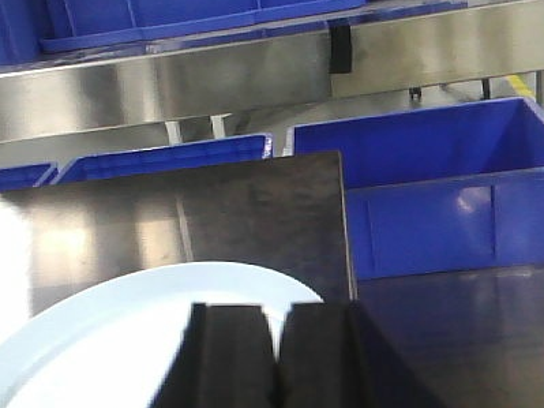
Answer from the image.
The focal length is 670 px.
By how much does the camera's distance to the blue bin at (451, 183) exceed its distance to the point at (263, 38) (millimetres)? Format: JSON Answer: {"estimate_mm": 521}
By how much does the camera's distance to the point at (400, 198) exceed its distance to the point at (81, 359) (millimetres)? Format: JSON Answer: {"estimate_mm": 732}
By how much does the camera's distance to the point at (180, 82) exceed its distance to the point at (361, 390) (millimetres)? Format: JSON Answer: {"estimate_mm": 469}
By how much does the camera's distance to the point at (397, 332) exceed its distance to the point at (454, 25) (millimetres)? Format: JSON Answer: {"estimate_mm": 516}
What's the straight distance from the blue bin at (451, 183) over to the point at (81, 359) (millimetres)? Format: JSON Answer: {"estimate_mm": 820}
